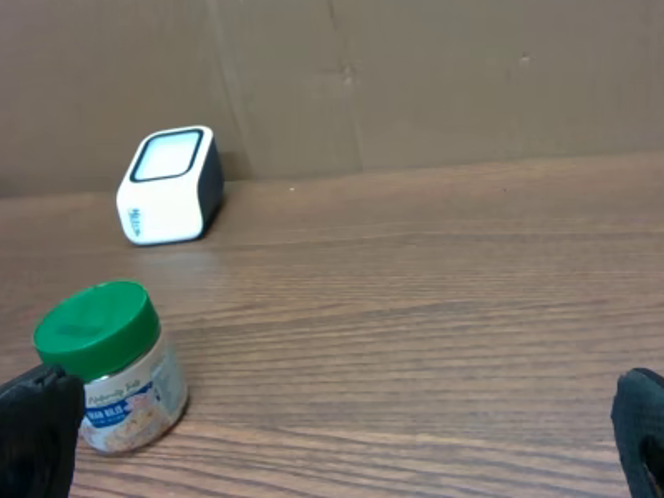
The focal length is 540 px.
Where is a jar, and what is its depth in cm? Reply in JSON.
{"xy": [99, 337], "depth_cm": 29.6}
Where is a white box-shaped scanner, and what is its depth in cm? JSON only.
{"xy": [168, 197], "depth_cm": 54.9}
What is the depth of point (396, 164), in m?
0.647
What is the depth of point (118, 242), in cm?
59.6
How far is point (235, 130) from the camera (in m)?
0.675
